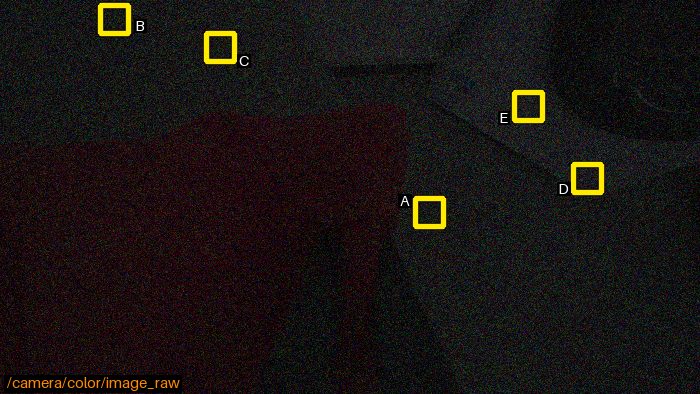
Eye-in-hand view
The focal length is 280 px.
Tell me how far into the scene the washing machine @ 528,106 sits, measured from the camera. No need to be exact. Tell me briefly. Depth: 67 cm.
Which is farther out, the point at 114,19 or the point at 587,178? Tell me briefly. The point at 587,178 is deeper.
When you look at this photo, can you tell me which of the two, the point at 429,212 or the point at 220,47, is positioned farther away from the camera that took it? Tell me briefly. The point at 429,212 sits farther back.
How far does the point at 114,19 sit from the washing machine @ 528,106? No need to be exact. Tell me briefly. Close to 78 cm.
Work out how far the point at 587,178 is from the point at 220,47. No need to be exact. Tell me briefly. Just about 101 cm.
